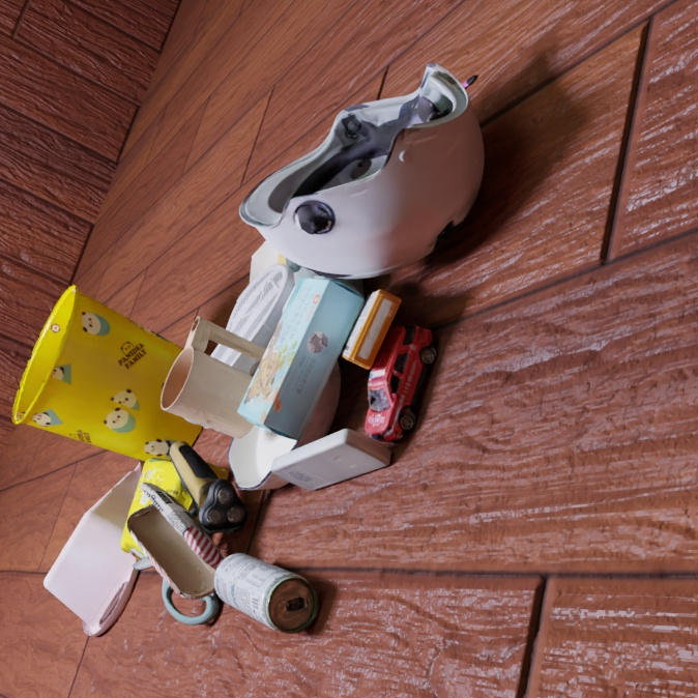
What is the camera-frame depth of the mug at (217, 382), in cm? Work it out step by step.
Edge pixels: (237, 335), (198, 424)
Actual size across the line of sight ≈ 11.9 cm
Apparent size = √((237 − 198)² + (424 − 335)²) = 97 px
Focal length ≈ 950 px
Depth = focal length × actual size / apparent size = 950 × 11.9 / 97 = 116.5 cm
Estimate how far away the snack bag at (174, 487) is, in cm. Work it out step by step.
Edge pixels: (211, 464), (124, 552)
Actual size across the line of sight ≈ 17.4 cm
Apparent size = √((211 − 124)² + (552 − 464)²) = 124 px
Depth = focal length × actual size / apparent size = 950 × 17.4 / 124 = 133.3 cm
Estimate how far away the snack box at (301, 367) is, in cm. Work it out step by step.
Edge pixels: (335, 279), (268, 429)
Actual size across the line of sight ≈ 17.9 cm
Apparent size = √((335 − 268)² + (429 − 279)²) = 164 px
Depth = focal length × actual size / apparent size = 950 × 17.9 / 164 = 103.7 cm
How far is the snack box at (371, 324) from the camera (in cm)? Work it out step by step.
Edge pixels: (388, 291), (354, 364)
Actual size across the line of sight ≈ 8.3 cm
Apparent size = √((388 − 354)² + (364 − 291)²) = 81 px
Depth = focal length × actual size / apparent size = 950 × 8.3 / 81 = 97.3 cm
